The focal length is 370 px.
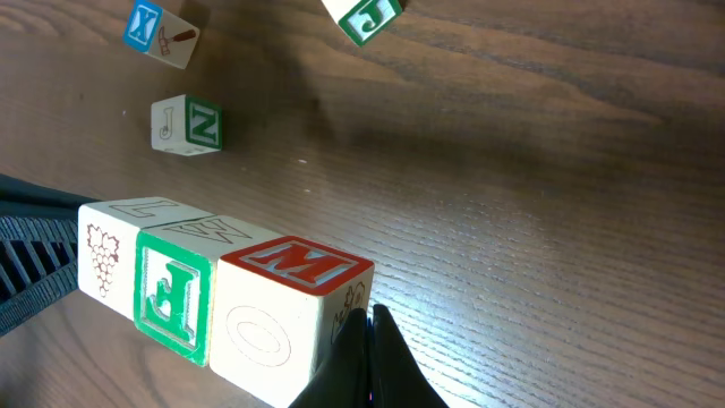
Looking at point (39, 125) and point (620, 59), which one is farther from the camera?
point (39, 125)

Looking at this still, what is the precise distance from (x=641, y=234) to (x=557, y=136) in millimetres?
51

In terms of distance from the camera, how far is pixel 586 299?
15.4cm

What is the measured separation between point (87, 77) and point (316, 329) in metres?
0.341

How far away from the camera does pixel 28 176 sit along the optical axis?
1.109 ft

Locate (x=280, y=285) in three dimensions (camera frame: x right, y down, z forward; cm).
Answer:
(-1.8, 1.9, 8.4)

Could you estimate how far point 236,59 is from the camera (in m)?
0.238

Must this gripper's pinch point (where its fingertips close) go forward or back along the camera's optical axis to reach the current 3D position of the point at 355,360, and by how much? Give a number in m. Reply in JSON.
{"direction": "back", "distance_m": 0.029}

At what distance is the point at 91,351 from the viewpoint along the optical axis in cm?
29.1

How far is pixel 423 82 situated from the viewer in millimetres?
186

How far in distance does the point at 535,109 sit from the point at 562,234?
57mm

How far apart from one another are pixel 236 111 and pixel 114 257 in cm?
14.9

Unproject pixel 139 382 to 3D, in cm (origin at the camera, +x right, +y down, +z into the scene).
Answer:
(-16.1, 13.2, 26.7)

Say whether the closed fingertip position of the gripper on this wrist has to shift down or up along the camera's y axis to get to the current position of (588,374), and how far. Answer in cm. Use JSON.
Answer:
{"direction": "down", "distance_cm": 3.7}

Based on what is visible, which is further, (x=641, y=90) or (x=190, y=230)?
(x=641, y=90)

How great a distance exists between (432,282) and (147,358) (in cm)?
22.0

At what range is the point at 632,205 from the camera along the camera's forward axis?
0.148 meters

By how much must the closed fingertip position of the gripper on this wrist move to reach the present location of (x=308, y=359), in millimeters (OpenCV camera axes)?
(-11, 1, -12)

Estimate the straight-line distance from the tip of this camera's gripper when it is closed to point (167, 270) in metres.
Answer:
0.054

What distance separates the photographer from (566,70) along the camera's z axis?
0.160 m

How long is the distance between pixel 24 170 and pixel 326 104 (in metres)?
0.326

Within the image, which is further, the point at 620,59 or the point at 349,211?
the point at 349,211

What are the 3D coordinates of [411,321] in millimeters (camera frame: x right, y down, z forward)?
(26, 60, 185)

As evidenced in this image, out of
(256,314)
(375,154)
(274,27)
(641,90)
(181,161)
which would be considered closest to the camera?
(256,314)

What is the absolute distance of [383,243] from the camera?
19.2 cm

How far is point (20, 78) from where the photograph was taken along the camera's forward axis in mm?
350

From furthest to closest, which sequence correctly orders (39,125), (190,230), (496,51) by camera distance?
1. (39,125)
2. (496,51)
3. (190,230)
